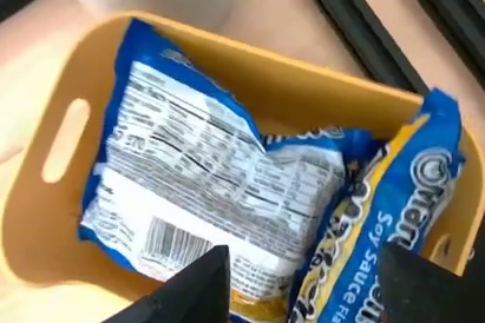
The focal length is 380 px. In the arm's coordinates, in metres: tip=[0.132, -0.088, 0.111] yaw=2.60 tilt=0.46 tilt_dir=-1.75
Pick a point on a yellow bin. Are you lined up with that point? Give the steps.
Yellow bin: at (296, 94)
Going straight down, the gripper lands at: (314, 250)
Error right in the picture ≈ -0.011 m
Error up in the picture ≈ 0.075 m
Picture right, in the arm's axes = (cos(yaw), sin(yaw)) = (cos(2.60), sin(2.60)) = (-0.857, 0.516)
Picture up, in the arm's axes = (-sin(yaw), cos(yaw)) = (-0.516, -0.857)
Move = error right · picture right + error up · picture up = -0.011 · (-0.857, 0.516) + 0.075 · (-0.516, -0.857) = (-0.029, -0.070) m
Target = tip + move = (0.132, -0.088) + (-0.029, -0.070) = (0.103, -0.158) m
Length of the move = √((-0.029)² + (-0.070)²) = 0.076 m
Lined up (within 0.02 m)? 0.076 ≥ 0.02, so no
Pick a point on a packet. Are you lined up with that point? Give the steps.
Packet: at (200, 184)
Going straight down, the gripper lands at: (314, 250)
Error right in the picture ≈ -0.050 m
Error up in the picture ≈ 0.027 m
Picture right, in the arm's axes = (cos(yaw), sin(yaw)) = (cos(2.60), sin(2.60)) = (-0.857, 0.516)
Picture up, in the arm's axes = (-sin(yaw), cos(yaw)) = (-0.516, -0.857)
Move = error right · picture right + error up · picture up = -0.050 · (-0.857, 0.516) + 0.027 · (-0.516, -0.857) = (0.029, -0.049) m
Target = tip + move = (0.132, -0.088) + (0.029, -0.049) = (0.161, -0.137) m
Length of the move = √(0.029² + (-0.049)²) = 0.057 m
Lined up (within 0.02 m)? 0.057 ≥ 0.02, so no
